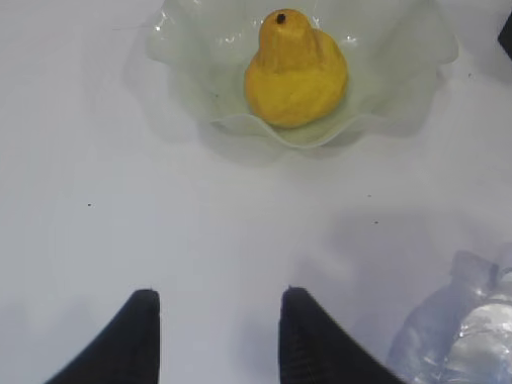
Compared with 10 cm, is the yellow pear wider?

nope

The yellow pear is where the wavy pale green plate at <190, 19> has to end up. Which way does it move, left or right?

right

